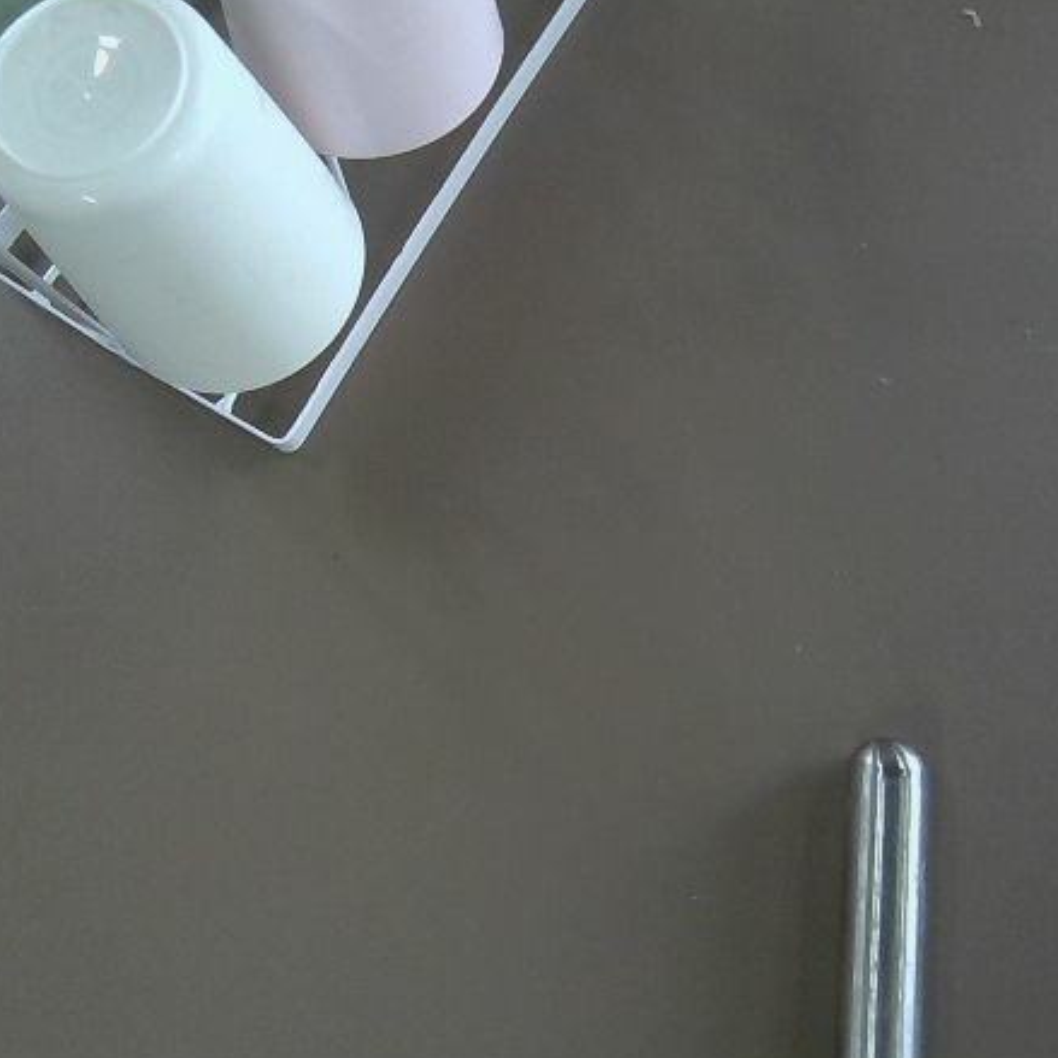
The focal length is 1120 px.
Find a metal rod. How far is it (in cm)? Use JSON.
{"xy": [890, 784], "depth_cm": 34.2}
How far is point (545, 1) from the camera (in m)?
0.406
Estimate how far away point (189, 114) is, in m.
0.230
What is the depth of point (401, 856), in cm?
36.2
